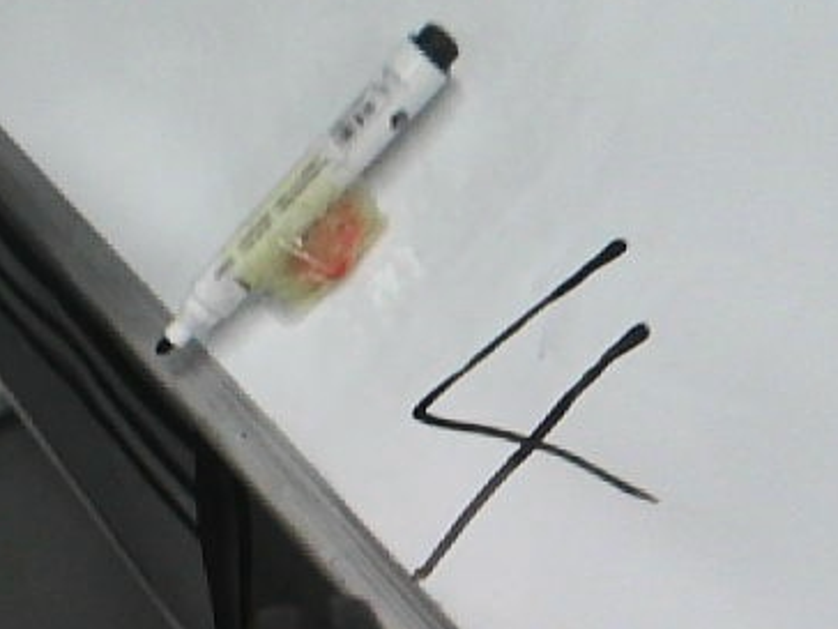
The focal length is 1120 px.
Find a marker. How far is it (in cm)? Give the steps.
Position in the image: (245, 270)
Edge pixels: (181, 344), (445, 34)
Size in the image = √((445 - 181)² + (344 - 34)²) = 407 px
Actual size ≈ 12.7 cm
Distance = focal length · actual size / size in the image = 1120 · 12.7 / 407 = 34.9 cm
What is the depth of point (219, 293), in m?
0.350
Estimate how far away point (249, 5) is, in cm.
38.0
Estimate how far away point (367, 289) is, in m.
0.343
